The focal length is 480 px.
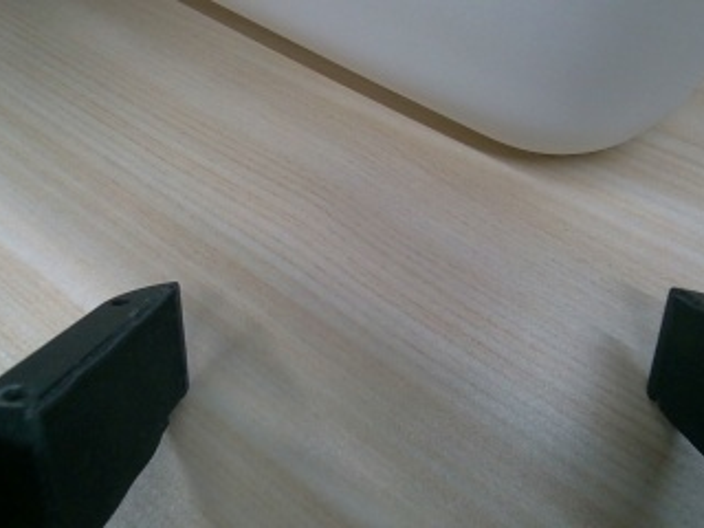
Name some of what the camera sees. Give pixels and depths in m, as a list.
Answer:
- white bin [518,67]: 0.122 m

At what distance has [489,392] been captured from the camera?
12.0cm

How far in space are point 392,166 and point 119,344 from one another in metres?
0.103

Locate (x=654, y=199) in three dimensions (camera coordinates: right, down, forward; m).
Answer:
(0.091, -0.020, 0.140)

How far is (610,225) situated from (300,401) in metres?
0.101

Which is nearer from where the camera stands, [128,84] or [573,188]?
[573,188]

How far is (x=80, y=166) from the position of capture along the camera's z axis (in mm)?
161

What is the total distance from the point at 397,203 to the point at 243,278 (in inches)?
2.00

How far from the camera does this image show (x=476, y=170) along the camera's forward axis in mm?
149

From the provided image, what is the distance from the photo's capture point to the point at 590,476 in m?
0.110

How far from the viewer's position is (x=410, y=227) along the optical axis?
142mm

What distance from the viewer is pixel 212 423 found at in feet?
0.401

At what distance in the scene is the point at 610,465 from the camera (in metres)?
0.111

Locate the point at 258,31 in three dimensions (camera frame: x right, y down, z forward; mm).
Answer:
(-36, -89, 183)

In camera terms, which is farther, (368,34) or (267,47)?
(267,47)

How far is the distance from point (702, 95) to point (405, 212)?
11.0 centimetres

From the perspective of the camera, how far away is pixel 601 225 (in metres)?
0.137
